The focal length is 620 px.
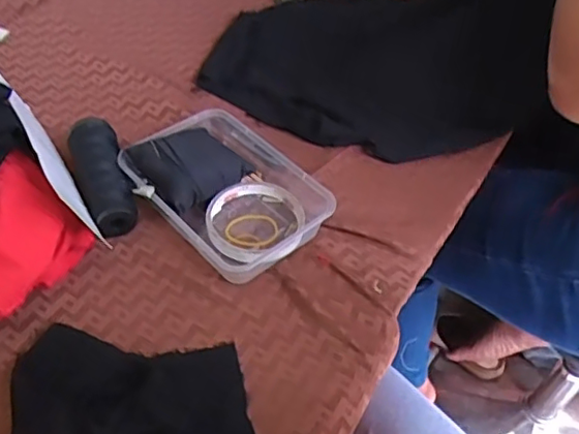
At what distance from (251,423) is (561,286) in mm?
396

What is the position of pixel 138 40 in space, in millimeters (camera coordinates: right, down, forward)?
(-179, -209, 733)

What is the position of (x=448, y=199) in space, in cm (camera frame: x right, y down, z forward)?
(15.1, -1.6, 59.0)

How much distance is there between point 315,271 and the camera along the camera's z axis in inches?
20.41

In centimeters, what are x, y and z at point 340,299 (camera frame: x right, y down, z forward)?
(4.1, 6.7, 50.1)

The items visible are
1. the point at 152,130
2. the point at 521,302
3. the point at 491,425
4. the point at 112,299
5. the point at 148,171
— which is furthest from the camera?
the point at 491,425

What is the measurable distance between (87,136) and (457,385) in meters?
0.873

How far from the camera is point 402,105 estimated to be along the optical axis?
748 millimetres

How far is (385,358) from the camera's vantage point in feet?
1.574

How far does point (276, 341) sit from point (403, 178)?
0.217 m

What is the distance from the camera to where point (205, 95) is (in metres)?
0.663

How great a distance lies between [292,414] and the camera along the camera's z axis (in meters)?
0.433

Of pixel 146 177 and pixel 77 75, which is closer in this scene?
pixel 146 177

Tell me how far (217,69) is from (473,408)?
768 millimetres

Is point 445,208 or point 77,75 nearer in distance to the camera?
point 445,208

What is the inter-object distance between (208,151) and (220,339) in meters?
0.168

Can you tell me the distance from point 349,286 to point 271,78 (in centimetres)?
29.2

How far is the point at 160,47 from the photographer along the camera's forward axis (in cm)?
72.4

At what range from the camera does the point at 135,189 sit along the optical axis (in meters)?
0.511

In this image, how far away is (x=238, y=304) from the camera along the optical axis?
1.617ft

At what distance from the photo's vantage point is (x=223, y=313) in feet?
1.589

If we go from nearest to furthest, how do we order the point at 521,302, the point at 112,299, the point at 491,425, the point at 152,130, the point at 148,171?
the point at 112,299, the point at 148,171, the point at 152,130, the point at 521,302, the point at 491,425

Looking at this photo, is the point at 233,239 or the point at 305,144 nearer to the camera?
the point at 233,239
